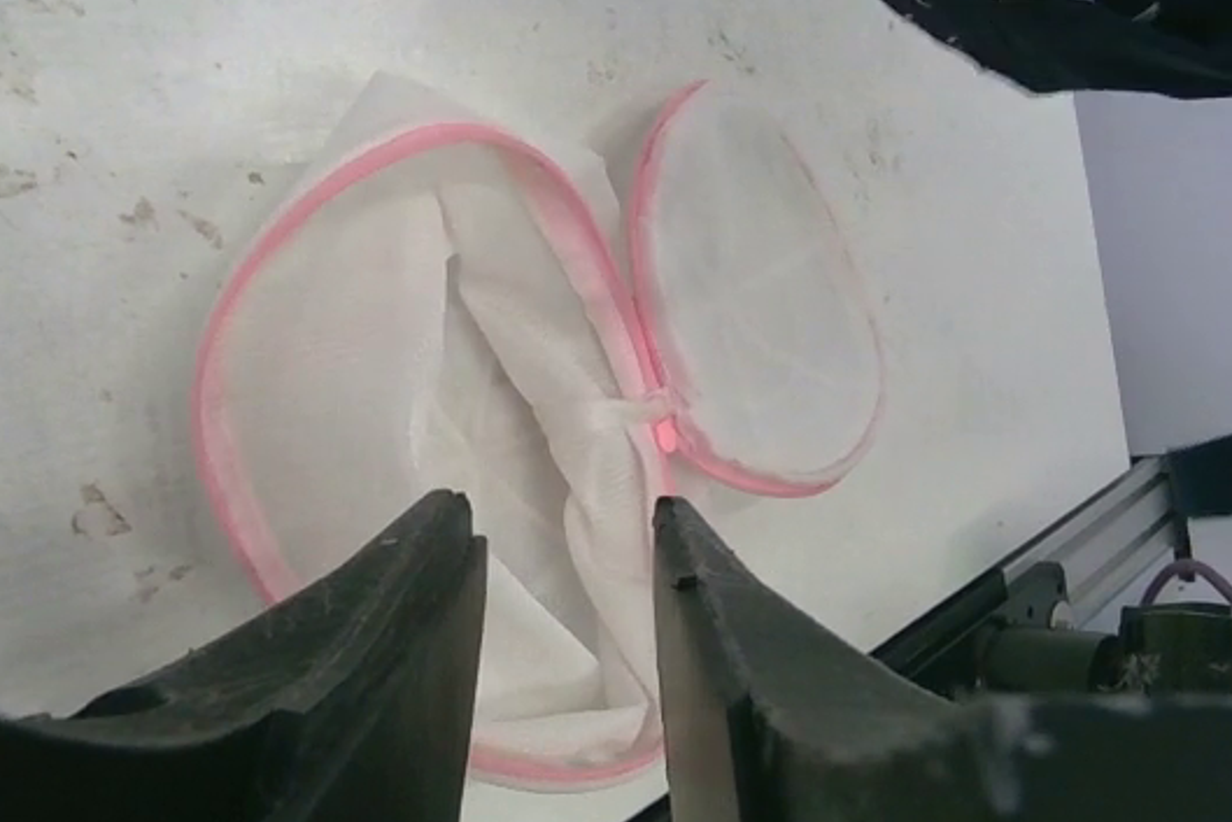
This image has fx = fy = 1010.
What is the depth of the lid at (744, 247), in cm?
39.4
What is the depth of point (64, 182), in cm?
23.3
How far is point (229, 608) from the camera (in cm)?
25.3
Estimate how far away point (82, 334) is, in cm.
23.4
